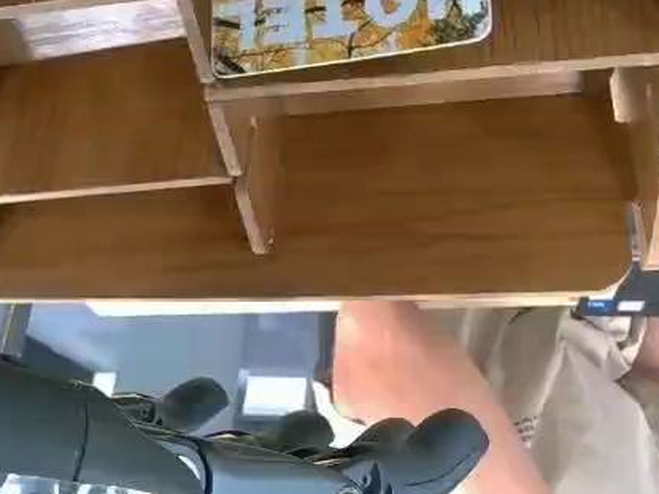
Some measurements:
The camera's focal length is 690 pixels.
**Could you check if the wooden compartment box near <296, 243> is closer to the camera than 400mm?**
yes

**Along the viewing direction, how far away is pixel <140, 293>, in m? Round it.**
It's 0.20m away.

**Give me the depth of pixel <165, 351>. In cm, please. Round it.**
Depth: 111cm.

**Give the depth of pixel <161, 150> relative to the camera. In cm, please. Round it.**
It's roughly 19cm from the lens.

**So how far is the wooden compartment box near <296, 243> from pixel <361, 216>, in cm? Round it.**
2cm or so.

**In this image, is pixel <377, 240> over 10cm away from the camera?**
yes

